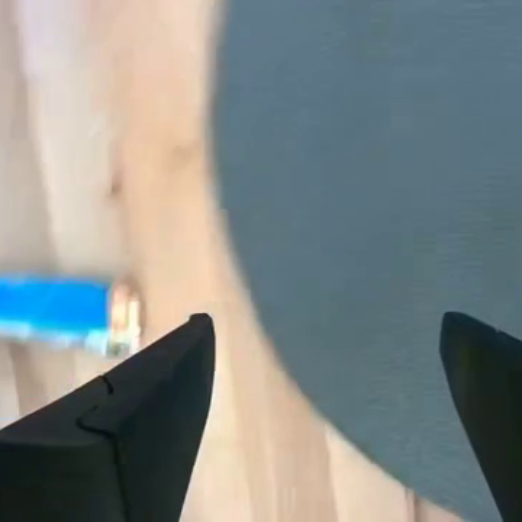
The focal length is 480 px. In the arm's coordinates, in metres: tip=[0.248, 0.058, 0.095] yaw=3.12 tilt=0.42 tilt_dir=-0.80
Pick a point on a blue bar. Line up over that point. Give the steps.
Blue bar: at (22, 308)
Going straight down, the gripper lands at: (390, 287)
Error right in the image ≈ -0.178 m
Error up in the image ≈ -0.015 m
Image right, in the arm's axes = (cos(yaw), sin(yaw)) = (cos(3.12), sin(3.12)) = (-1.000, 0.022)
Image up, in the arm's axes = (-sin(yaw), cos(yaw)) = (-0.022, -1.000)
Move = error right × image right + error up × image up = -0.178 × (-1.000, 0.022) + (-0.015) × (-0.022, -1.000) = (0.178, 0.011) m
Target = tip + move = (0.248, 0.058) + (0.178, 0.011) = (0.426, 0.069) m
Length of the move = √(0.178² + 0.011²) = 0.178 m
Already lined up (within 0.02 m)? 0.178 ≥ 0.02, so no
